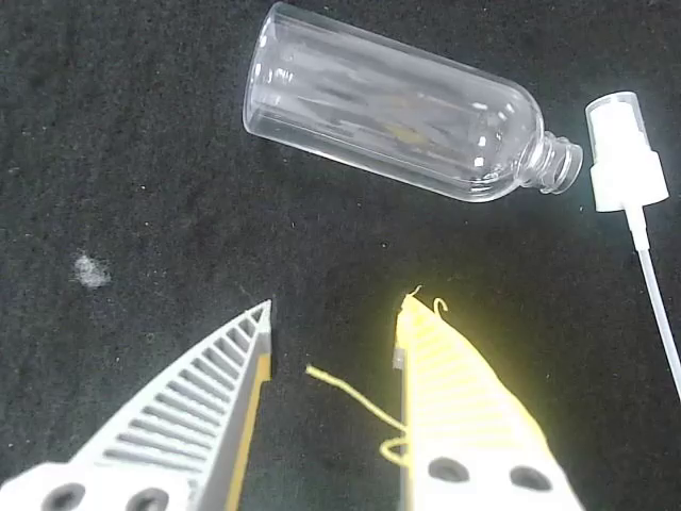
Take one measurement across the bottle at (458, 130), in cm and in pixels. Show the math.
Actual span ≈ 11.5 cm
Edge pixels: (251, 63), (579, 169)
Span in the image = √((579 - 251)² + (169 - 63)²) = 345 px
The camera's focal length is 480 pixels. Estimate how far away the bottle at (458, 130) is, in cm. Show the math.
Distance from the camera = focal length · actual span / span in the image = 480 · 11.5 / 345 = 16.0 cm
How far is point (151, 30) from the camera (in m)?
0.180
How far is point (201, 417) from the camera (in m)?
0.087
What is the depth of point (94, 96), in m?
0.174
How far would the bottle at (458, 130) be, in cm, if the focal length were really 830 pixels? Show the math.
Distance from the camera = focal length · actual span / span in the image = 830 · 11.5 / 345 = 27.7 cm
